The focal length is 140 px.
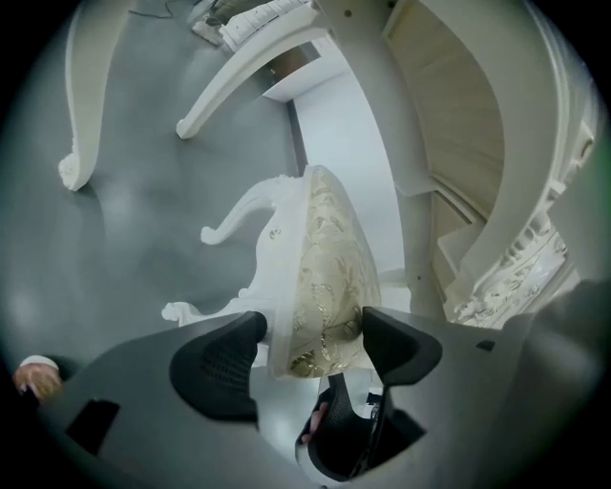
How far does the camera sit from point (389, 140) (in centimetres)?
25.5

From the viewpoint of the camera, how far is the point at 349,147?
0.956m

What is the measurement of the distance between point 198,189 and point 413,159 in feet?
2.069

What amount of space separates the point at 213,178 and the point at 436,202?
2.355 ft

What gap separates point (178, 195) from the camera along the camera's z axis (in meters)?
0.351

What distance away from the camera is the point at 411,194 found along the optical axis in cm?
28.0

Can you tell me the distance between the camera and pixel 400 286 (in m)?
0.576

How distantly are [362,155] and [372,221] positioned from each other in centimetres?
50.7

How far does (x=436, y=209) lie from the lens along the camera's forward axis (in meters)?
0.283

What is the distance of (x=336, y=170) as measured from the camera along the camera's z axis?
99.2 centimetres

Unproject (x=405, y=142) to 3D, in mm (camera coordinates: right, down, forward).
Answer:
(209, -212, 235)

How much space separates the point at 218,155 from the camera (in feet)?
1.622

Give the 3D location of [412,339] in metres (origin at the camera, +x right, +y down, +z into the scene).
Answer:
(0.046, 0.042, 0.047)

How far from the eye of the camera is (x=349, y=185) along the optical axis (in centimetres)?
93.3

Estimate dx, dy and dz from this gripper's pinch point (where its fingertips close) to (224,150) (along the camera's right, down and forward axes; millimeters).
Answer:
(-373, -463, 416)

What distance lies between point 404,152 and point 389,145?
0.036 meters

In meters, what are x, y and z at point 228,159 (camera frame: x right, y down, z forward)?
(-0.348, -0.367, 0.544)

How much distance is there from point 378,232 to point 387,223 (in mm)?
77

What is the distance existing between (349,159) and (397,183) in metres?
0.809
